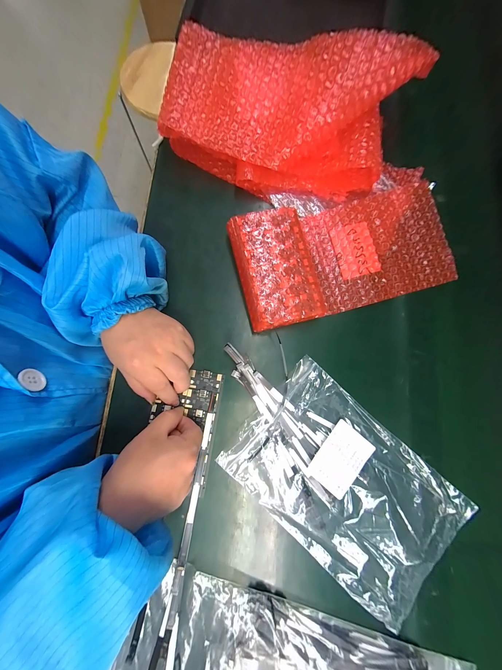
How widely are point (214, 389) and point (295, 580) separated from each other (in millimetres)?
217

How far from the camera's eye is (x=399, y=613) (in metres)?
0.21

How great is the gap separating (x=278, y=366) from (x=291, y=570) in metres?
0.21

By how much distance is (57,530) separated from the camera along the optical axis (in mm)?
130

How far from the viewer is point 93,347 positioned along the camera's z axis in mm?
237

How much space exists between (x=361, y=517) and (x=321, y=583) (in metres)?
0.08

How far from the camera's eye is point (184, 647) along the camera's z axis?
0.20m

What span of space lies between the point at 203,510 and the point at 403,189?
46.6 centimetres

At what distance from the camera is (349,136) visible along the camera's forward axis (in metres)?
0.28

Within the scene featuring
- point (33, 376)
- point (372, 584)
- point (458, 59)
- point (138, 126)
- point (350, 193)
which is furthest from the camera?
point (138, 126)

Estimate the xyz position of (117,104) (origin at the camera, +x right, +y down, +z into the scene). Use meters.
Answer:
(-0.791, -1.363, 1.289)

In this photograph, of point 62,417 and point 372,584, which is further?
point 372,584

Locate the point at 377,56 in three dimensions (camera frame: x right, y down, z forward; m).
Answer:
(0.135, -0.297, 0.233)

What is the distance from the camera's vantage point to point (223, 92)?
10.85 inches

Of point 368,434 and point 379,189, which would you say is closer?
point 368,434

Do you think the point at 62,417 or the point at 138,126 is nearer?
the point at 62,417

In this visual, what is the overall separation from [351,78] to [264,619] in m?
0.57

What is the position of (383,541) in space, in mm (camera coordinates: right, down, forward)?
(136, 213, 224)

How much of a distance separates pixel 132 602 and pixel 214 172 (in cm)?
42.6

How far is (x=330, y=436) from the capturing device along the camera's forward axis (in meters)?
0.25

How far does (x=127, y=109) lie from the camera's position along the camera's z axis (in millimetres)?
793

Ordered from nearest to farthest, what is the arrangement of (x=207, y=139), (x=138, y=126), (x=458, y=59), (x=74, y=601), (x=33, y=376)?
(x=74, y=601) → (x=33, y=376) → (x=207, y=139) → (x=458, y=59) → (x=138, y=126)

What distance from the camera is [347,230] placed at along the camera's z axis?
28.9cm
